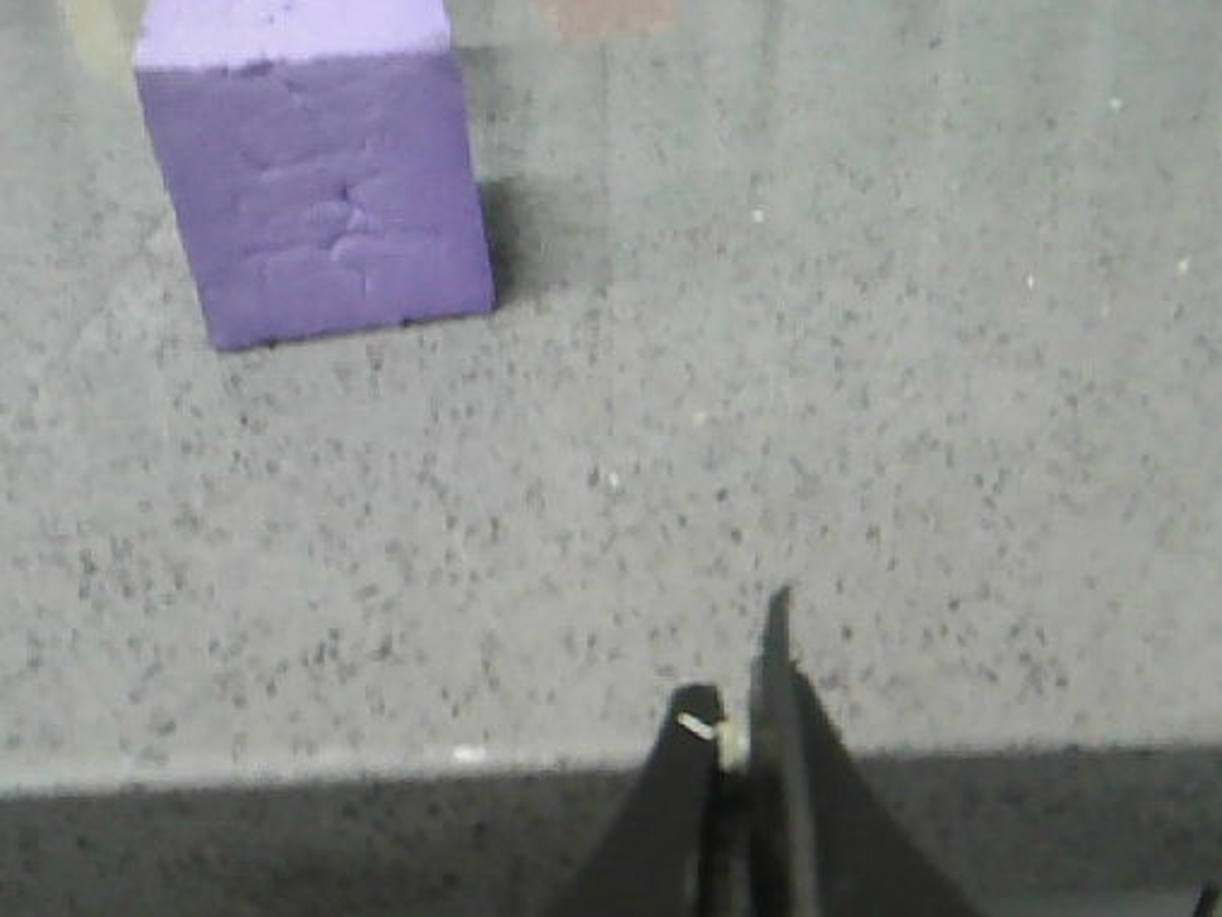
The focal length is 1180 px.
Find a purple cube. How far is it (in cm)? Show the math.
Pixel: (301, 90)
Edge pixels: (165, 168), (464, 122)
Size in pixels = √((464 - 165)² + (168 - 122)²) = 303 px
Actual size ≈ 5.7 cm
Depth = focal length × actual size / size in pixels = 1180 × 5.7 / 303 = 22.2 cm
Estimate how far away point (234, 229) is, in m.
0.236
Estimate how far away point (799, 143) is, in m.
0.338
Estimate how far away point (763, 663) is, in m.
0.117
